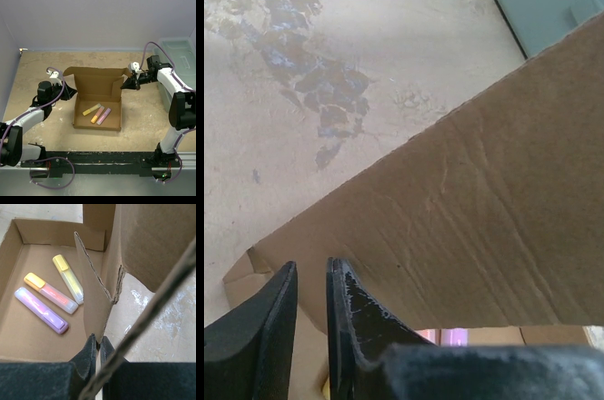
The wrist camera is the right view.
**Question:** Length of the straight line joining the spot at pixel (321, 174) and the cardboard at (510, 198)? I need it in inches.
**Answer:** distance from the spot at pixel (321, 174) to the cardboard at (510, 198) is roughly 8.5 inches

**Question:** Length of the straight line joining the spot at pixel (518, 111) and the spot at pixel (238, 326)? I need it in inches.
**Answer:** distance from the spot at pixel (518, 111) to the spot at pixel (238, 326) is roughly 3.2 inches

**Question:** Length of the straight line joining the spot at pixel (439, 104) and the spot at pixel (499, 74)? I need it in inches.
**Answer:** distance from the spot at pixel (439, 104) to the spot at pixel (499, 74) is roughly 5.7 inches

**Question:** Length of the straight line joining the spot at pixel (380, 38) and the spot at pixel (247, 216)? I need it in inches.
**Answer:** distance from the spot at pixel (380, 38) to the spot at pixel (247, 216) is roughly 9.6 inches

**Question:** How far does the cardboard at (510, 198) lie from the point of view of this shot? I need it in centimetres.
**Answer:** Looking through the camera, the cardboard at (510, 198) is about 10.7 centimetres away.

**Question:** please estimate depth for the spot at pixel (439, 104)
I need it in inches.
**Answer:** The spot at pixel (439, 104) has a depth from the camera of 16.9 inches.

